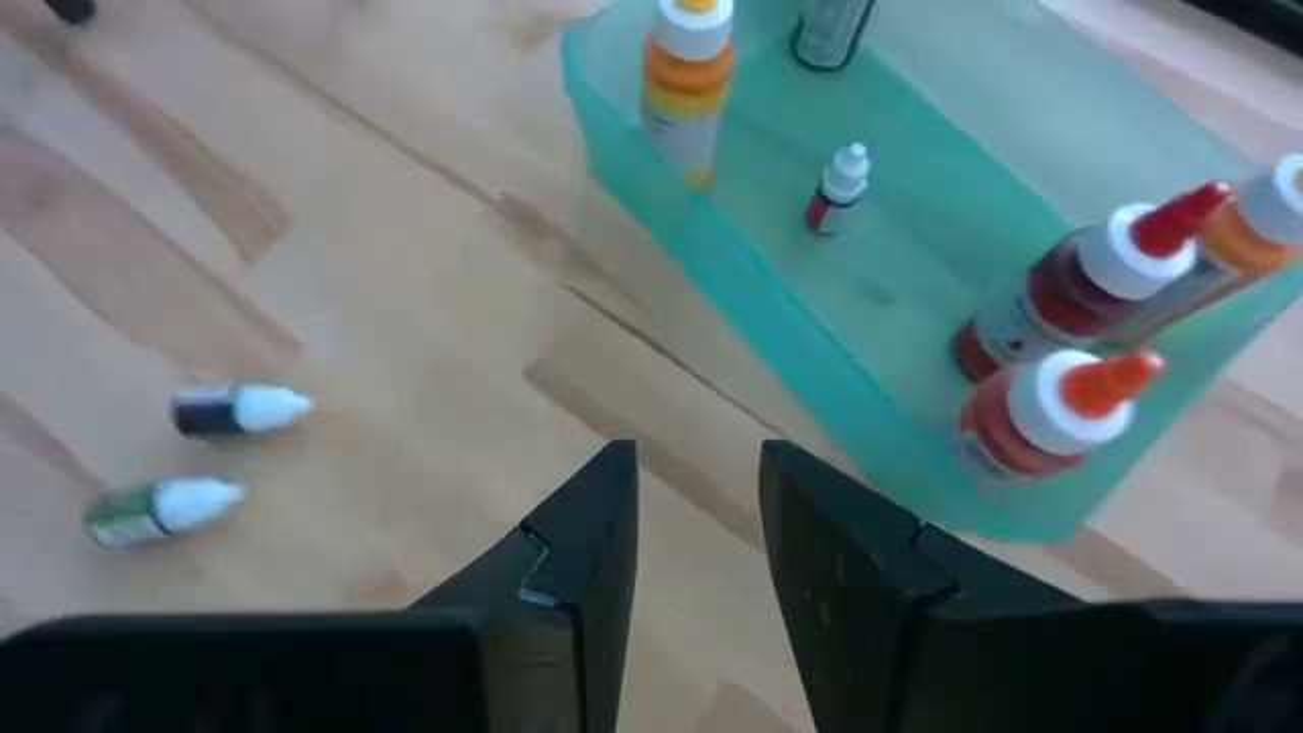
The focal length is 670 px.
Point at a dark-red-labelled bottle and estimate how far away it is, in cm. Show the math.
Location: (1124, 257)
Endpoints: (1065, 238), (1125, 318)
Apparent size = √((1125 − 1065)² + (318 − 238)²) = 100 px
Real size ≈ 3.2 cm
Depth = focal length × real size ÷ apparent size = 670 × 3.2 ÷ 100 = 21.4 cm
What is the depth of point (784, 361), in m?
0.268
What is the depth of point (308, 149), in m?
0.315
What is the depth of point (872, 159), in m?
0.326
